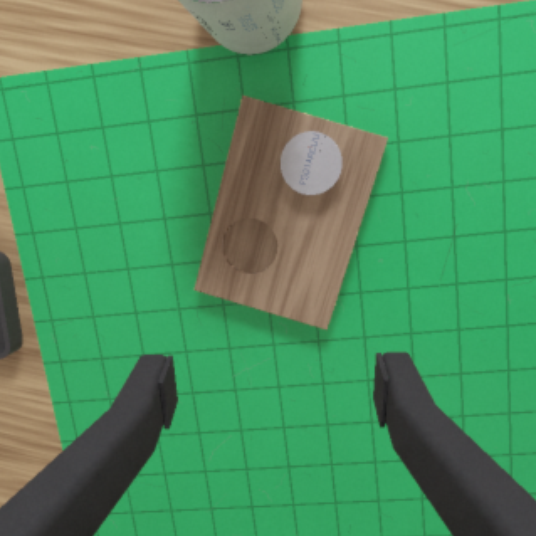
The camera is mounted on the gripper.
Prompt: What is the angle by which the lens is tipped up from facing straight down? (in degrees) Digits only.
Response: 12

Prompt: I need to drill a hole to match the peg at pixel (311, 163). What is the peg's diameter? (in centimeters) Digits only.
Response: 3.9

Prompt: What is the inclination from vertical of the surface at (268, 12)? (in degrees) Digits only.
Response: 0

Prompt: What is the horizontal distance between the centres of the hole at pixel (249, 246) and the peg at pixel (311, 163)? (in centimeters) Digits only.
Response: 6.8

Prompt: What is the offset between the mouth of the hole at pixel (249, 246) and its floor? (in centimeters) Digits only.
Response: 0.5

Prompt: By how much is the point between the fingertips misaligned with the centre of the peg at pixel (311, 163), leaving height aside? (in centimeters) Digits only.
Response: 6.9

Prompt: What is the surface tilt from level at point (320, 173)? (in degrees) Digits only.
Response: 0

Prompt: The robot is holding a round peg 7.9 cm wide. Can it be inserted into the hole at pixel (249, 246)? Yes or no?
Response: no

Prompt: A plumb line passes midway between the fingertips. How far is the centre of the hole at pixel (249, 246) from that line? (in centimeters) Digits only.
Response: 4.2

